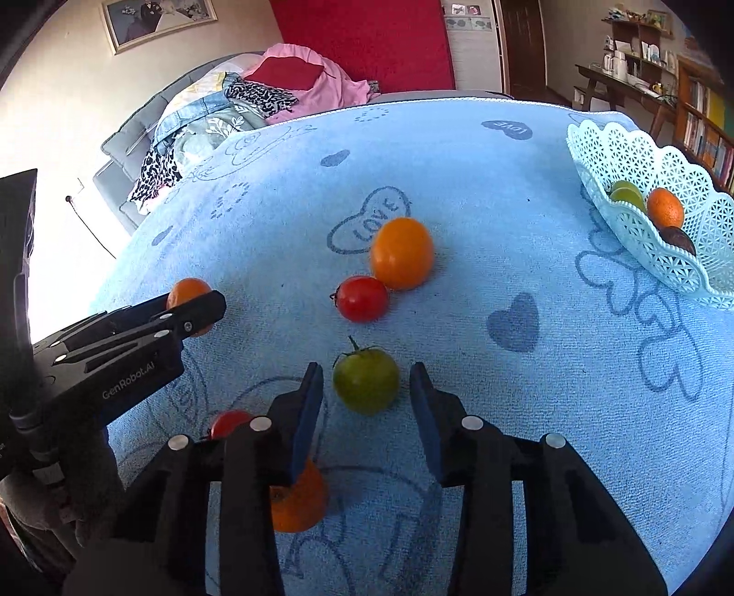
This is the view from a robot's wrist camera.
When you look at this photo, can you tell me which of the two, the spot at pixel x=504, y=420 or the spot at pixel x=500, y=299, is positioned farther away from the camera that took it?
The spot at pixel x=500, y=299, by depth.
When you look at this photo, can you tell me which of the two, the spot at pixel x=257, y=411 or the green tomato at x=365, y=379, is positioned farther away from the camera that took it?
The spot at pixel x=257, y=411, by depth.
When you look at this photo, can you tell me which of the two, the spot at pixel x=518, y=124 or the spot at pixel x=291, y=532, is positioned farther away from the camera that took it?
The spot at pixel x=518, y=124, by depth.
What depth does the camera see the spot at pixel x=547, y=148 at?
Estimated at 22.3 cm.
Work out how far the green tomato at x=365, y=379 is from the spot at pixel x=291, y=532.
7.7 cm or so.
